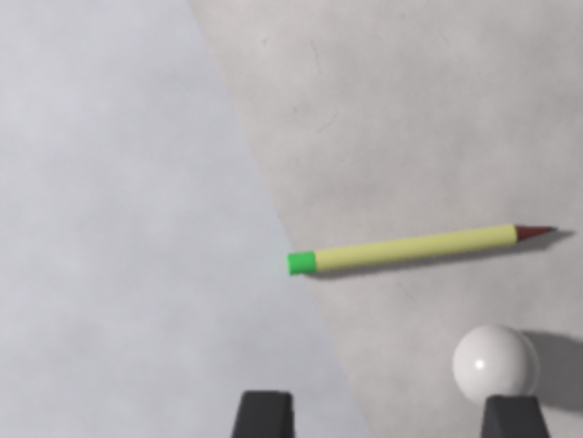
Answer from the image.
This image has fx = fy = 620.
- Is the ball at (494, 364) more than 5 in from where the picture was taken?
- Yes
- What's the camera depth reading for the marker at (409, 248)? Reply in plain English.
- The estimated depth of the marker at (409, 248) from the camera is 11.9 in.
- Where along the depth axis is the spot at (453, 21), counting from the camera? Reply in plain English.
- From where the picture was taken, the spot at (453, 21) is about 11.5 in away.
- What's the distance from my viewpoint to the spot at (362, 102)? Reply in plain English.
- From the viewpoint of this photo, the spot at (362, 102) is 11.8 in away.
- Where along the depth axis is the spot at (455, 179), counting from the camera? Reply in plain English.
- The range from the camera to the spot at (455, 179) is 12.1 in.
